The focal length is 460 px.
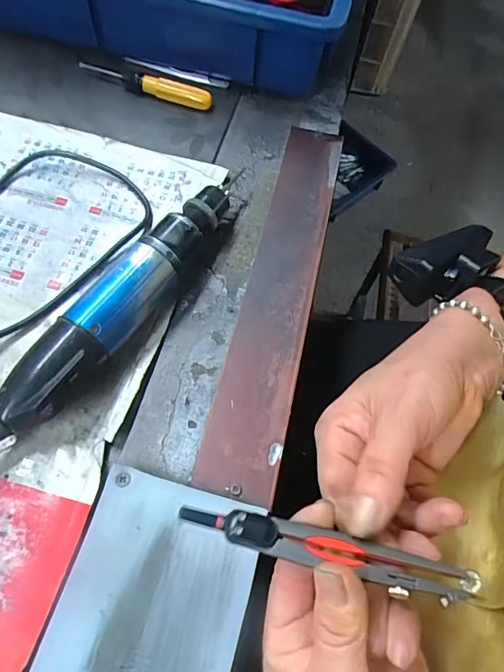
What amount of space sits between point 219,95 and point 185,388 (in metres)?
0.294

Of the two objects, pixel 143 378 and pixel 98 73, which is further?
pixel 98 73

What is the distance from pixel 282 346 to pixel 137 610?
176 millimetres

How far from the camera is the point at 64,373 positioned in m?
0.264

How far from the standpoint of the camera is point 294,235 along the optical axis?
1.202 ft

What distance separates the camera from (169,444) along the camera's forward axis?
0.286 m

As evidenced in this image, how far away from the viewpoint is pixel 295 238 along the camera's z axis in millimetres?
365

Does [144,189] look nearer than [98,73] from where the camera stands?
Yes

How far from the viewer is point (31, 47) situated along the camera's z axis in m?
0.436

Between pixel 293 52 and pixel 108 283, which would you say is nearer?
pixel 108 283

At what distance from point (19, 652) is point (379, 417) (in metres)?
0.212

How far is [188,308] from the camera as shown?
0.332 metres

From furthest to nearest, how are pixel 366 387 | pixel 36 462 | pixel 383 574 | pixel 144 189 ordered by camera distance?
pixel 144 189
pixel 36 462
pixel 366 387
pixel 383 574

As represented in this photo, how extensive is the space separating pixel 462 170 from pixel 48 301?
1.389 meters

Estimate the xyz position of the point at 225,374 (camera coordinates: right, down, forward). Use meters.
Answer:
(-0.017, 0.026, 0.310)

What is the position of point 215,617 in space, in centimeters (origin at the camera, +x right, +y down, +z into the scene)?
(-1.9, 14.6, 24.1)

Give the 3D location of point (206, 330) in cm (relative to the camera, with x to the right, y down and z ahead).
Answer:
(-3.2, -0.4, 32.5)

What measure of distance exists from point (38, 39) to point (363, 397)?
17.86 inches

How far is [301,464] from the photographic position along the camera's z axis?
1.456 feet

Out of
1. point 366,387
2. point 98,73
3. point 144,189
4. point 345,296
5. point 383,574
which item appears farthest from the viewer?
point 345,296

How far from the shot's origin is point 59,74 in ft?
1.422

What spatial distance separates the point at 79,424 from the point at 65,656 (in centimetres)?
11.9

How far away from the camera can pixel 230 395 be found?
0.302 m
